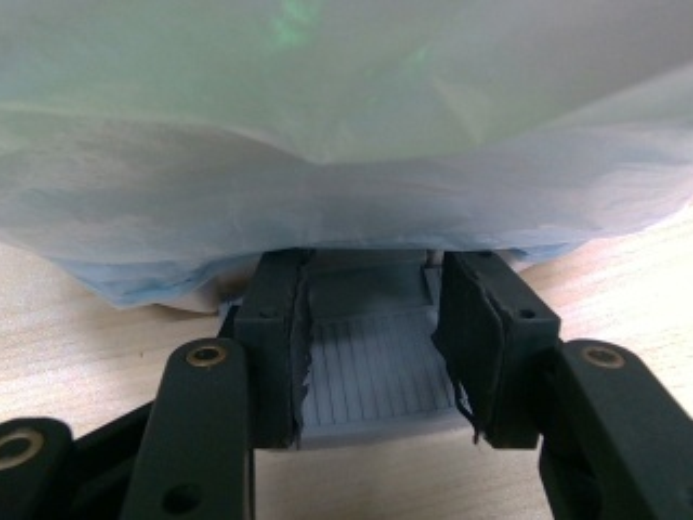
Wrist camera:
* **depth to the grey ribbed pedal @ x=377, y=375:** 9.8 cm
* **3D distance between point x=328, y=198 and the grey ribbed pedal @ x=377, y=375:** 4.0 cm
* **viewer distance to point x=284, y=306:** 7.9 cm
* **depth of point x=332, y=451:** 9.4 cm
* **range to point x=328, y=198:** 8.1 cm
* **depth order point x=390, y=354 vs point x=57, y=235 - farther:** Point x=390, y=354
* **point x=529, y=443 depth estimate:** 8.0 cm
